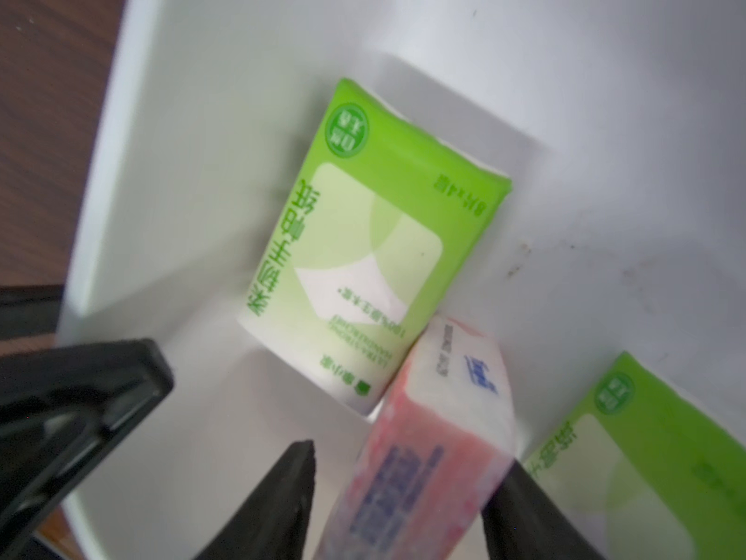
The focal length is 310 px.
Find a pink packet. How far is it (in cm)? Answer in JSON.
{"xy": [438, 451], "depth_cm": 6.6}
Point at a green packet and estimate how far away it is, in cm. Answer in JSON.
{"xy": [391, 205], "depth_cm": 8.5}
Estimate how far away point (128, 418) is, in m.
0.074
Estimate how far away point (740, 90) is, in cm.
8.6
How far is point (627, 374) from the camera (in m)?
0.097
